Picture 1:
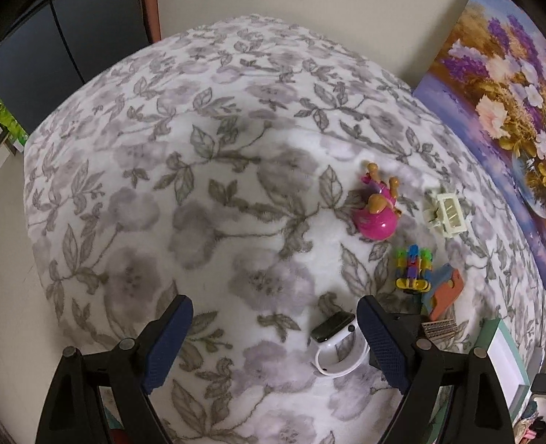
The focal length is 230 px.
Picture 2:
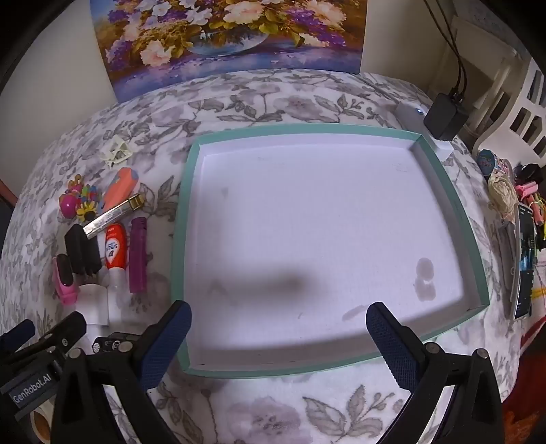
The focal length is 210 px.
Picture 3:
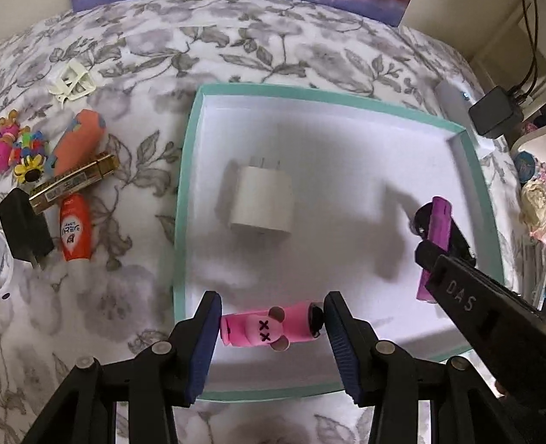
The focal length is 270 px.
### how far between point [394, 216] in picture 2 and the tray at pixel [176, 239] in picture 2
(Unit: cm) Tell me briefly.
Somewhere around 21.0 cm.

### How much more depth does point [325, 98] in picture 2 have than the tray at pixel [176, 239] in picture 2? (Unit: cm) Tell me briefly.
Point [325, 98] in picture 2 sits 11.5 cm further back.

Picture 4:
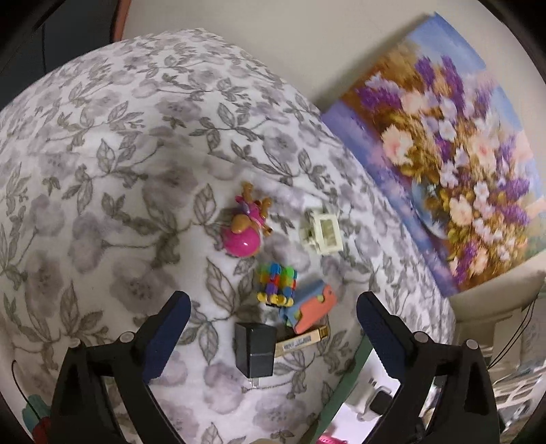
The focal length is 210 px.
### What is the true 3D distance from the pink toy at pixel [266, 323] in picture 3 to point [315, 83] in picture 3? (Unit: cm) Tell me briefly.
Estimated: 24.2 cm.

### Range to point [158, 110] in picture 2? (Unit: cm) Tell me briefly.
About 28.7 cm.

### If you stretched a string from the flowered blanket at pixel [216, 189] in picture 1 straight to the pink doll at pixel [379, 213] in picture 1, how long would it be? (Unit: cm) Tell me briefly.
That's roughly 15.5 cm.

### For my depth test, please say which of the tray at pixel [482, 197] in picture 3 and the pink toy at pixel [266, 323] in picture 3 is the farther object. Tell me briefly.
I'd go with the tray.

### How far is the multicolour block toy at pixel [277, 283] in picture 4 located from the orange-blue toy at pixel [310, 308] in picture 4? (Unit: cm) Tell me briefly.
Roughly 5.7 cm in a straight line.

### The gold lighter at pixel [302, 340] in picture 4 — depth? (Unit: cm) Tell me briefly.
The camera is 20.8 cm from the gold lighter at pixel [302, 340] in picture 4.

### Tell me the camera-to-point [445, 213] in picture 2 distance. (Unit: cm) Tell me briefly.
Around 19.1 cm.

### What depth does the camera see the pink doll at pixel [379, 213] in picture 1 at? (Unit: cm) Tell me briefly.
Around 18.5 cm.

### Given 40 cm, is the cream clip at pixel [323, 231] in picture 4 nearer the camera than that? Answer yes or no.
Yes

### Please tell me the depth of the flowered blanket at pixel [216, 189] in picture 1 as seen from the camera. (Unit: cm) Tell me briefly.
That's 21.5 cm.

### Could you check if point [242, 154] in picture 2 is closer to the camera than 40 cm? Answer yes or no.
Yes

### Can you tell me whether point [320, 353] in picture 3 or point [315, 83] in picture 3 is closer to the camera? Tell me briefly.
The nearer one is point [320, 353] in picture 3.

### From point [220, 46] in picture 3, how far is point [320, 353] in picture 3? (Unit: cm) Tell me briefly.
I'd say 32.0 cm.

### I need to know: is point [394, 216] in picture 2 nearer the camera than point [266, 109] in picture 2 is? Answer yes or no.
Yes

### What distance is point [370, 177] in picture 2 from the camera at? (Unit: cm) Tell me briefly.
21.1 cm, roughly.

